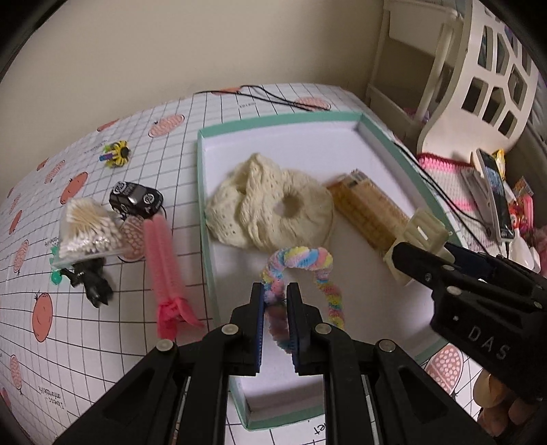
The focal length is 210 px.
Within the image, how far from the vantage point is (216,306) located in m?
0.133

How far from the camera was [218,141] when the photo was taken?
23.9 centimetres

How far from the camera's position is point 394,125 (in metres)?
0.363

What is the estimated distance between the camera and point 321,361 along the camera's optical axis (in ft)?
0.215

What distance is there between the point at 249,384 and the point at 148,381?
0.095 m

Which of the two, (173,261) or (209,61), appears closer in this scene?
(173,261)

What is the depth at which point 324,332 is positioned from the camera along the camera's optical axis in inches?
2.95

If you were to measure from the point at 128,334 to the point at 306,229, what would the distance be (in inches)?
6.98

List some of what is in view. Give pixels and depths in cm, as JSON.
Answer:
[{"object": "mint-rimmed white tray", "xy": [202, 192], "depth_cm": 17.6}, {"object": "pink fuzzy hair clip", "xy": [164, 259], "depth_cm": 14.8}, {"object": "yellow-and-black wheeled toy", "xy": [117, 153], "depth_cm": 21.8}, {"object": "black toy car", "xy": [135, 200], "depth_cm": 17.9}, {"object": "flat orange snack packet", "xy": [369, 212], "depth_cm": 16.6}]

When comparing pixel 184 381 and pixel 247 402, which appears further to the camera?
pixel 247 402

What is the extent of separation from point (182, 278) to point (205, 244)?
43mm

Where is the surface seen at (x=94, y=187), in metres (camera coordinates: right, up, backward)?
(-0.264, 0.072, -0.223)

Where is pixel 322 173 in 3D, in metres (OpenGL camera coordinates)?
(0.055, 0.069, -0.221)

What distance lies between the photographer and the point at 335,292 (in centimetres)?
12.7

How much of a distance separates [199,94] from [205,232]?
36.1 cm

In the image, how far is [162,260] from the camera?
0.147 m

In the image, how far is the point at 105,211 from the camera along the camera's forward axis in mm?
164

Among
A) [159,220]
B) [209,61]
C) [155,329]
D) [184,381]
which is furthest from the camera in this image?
[209,61]
